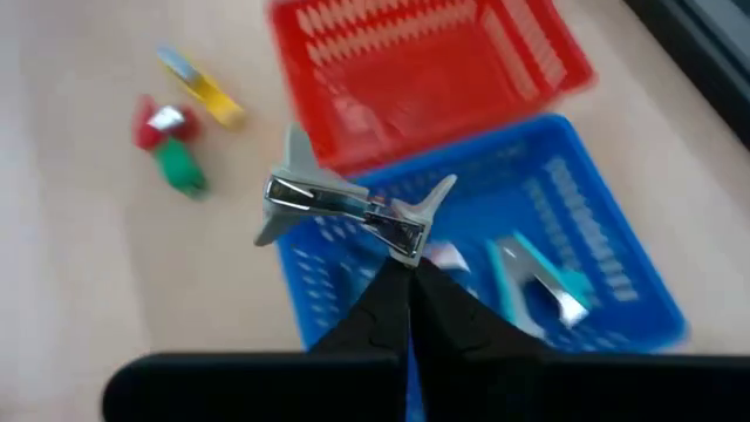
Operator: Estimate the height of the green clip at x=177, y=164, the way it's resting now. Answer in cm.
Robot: 1.8
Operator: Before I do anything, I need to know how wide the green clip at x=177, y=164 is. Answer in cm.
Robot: 2.1
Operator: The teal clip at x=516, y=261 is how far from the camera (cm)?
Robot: 20.8
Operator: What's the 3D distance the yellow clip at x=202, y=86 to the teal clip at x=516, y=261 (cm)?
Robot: 23.3
